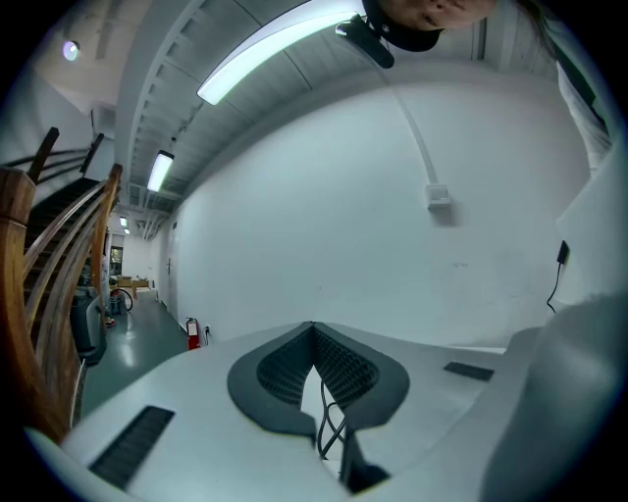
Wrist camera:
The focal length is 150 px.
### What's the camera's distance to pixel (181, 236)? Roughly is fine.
About 188 centimeters

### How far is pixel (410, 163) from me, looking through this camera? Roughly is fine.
About 53 centimeters

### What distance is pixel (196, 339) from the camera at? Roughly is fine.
About 122 centimeters

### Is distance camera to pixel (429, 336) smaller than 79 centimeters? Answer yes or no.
Yes

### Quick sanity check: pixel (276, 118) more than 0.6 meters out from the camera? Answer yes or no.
Yes

